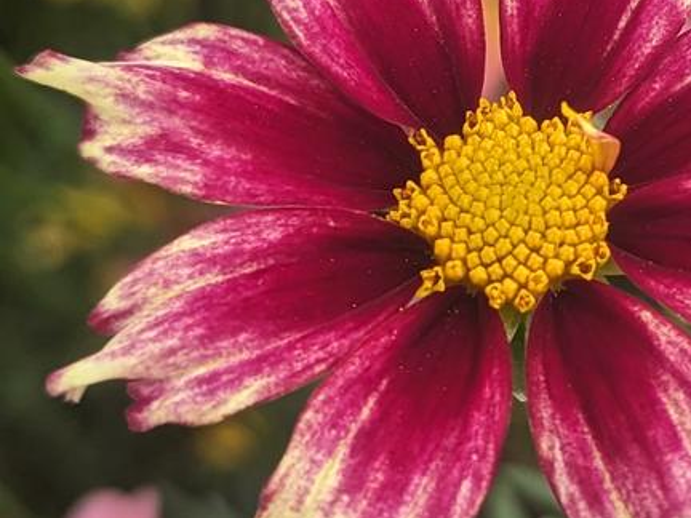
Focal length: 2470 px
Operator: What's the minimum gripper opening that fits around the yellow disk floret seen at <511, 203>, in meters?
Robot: Around 0.011 m.
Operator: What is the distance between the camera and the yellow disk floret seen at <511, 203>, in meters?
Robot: Around 0.132 m.
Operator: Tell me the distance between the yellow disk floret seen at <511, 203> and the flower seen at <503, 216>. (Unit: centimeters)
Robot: Around 0.1 cm.
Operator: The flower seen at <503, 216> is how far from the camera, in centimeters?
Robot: Around 13.2 cm.
